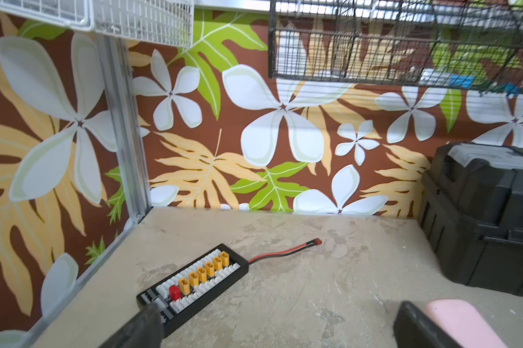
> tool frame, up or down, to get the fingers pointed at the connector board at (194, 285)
Down.
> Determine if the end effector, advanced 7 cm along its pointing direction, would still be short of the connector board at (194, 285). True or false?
True.
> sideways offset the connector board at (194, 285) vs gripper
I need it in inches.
Left by 4.8 in.
